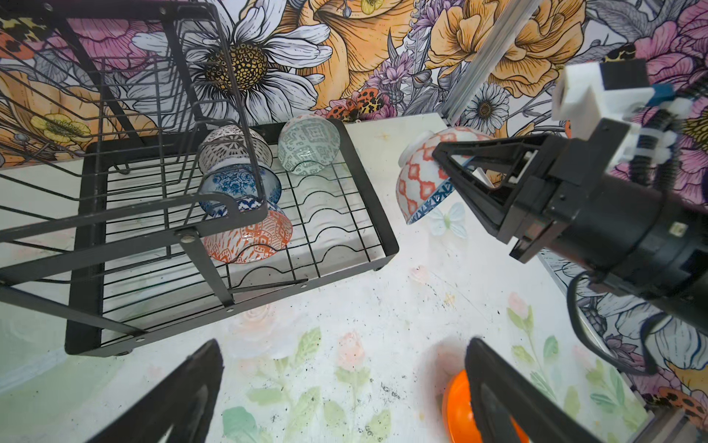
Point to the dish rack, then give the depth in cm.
x=384, y=222, 41.5 cm
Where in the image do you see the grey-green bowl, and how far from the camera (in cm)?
x=308, y=146, 50.1 cm
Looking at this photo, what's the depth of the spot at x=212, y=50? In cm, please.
About 38.8 cm.
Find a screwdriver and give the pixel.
I don't see a screwdriver.
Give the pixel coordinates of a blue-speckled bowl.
x=239, y=185
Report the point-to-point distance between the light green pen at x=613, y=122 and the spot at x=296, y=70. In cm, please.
I can't tell, because I don't see any light green pen.
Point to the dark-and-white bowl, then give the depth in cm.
x=233, y=148, 36.4 cm
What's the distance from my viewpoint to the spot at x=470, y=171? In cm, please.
About 21.6 cm.
